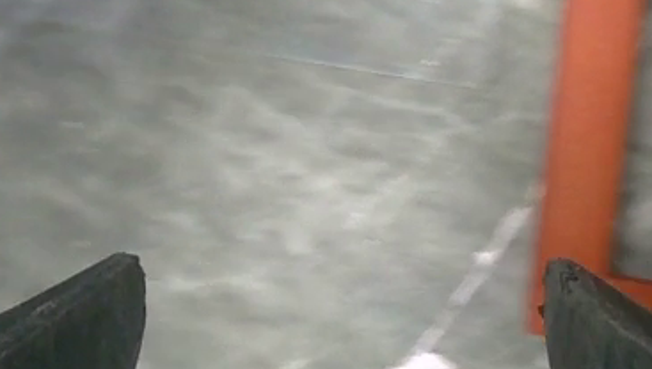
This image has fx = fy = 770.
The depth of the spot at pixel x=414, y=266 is 10in.
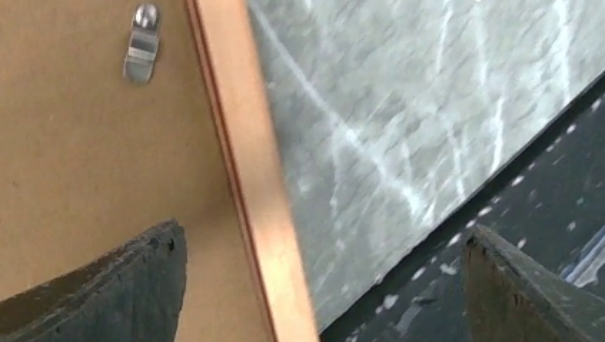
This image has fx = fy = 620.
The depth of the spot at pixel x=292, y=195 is 9in.
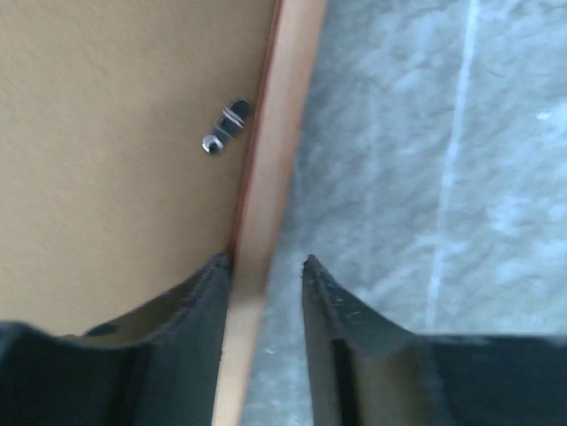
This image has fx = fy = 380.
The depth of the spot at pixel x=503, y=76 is 7in.
